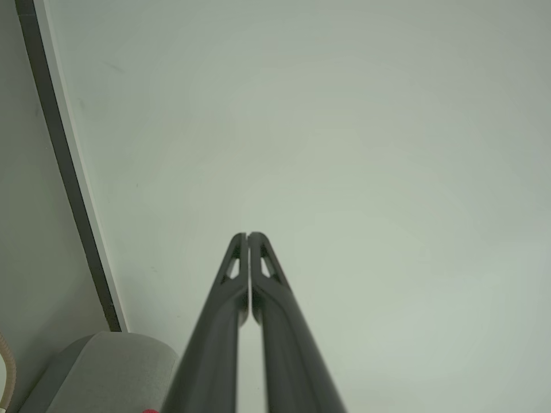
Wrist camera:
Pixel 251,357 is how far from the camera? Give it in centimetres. 98.0 cm
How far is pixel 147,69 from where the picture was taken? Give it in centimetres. 51.9 cm
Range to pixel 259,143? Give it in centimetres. 59.5 cm
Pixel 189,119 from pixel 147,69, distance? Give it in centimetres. 11.8 cm
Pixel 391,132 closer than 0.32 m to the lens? No
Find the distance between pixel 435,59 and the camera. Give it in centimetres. 55.0 cm
